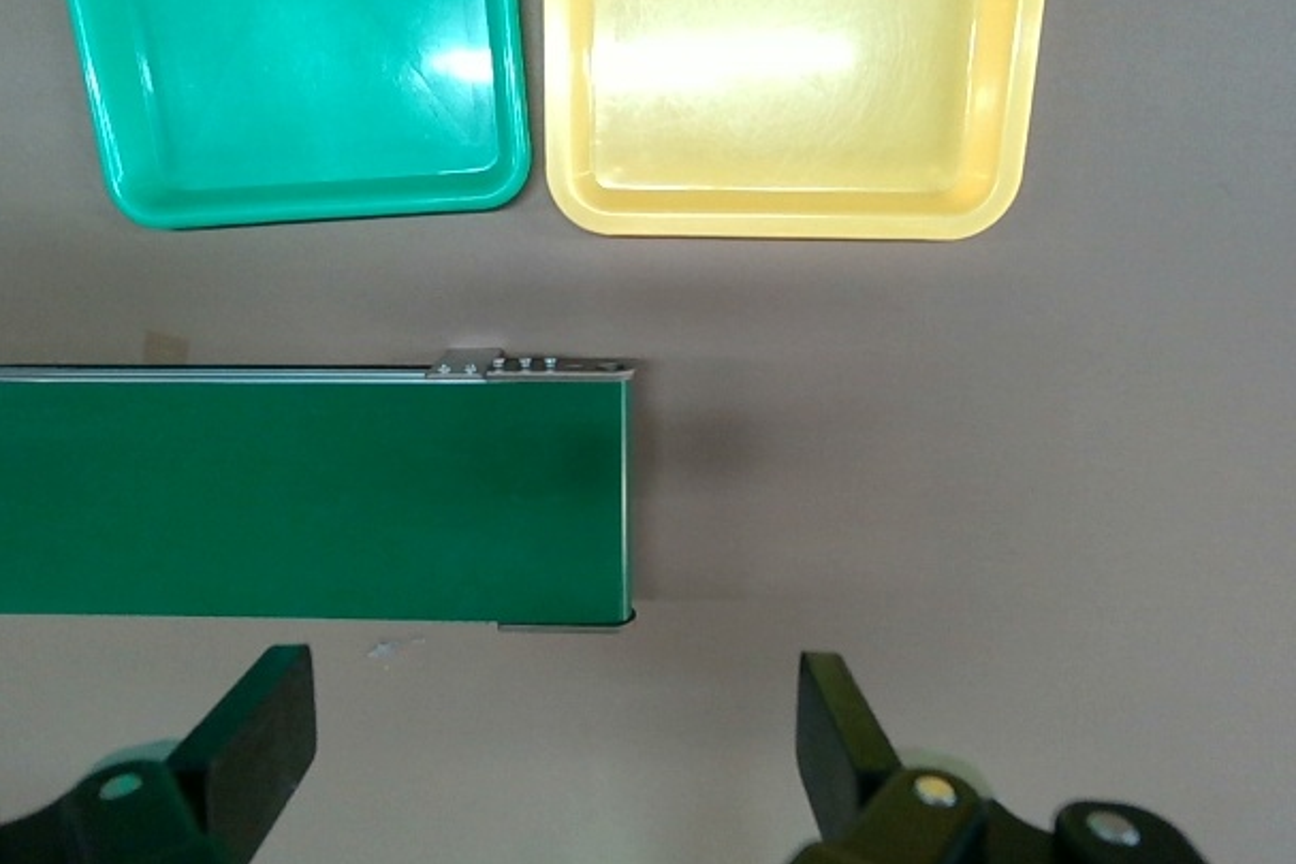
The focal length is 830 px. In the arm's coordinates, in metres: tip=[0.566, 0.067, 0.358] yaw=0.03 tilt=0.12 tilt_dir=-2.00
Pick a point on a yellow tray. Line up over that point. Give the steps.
Yellow tray: pixel (795, 39)
Going straight down, the gripper lands at: (626, 339)
Offset right in the image ≈ 0.097 m
Offset up in the image ≈ 0.175 m
Image right, in the arm's axes = (cos(yaw), sin(yaw)) = (cos(0.03), sin(0.03)) = (1.000, 0.030)
Image up, in the arm's axes = (-sin(yaw), cos(yaw)) = (-0.030, 1.000)
Move = offset right · image right + offset up · image up = 0.097 · (1.000, 0.030) + 0.175 · (-0.030, 1.000) = (0.092, 0.178) m
Target = tip + move = (0.566, 0.067) + (0.092, 0.178) = (0.658, 0.245) m
Distance to move = √(0.092² + 0.178²) = 0.200 m
Lined up before the move (within 0.02 m)? 0.200 ≥ 0.02, so no
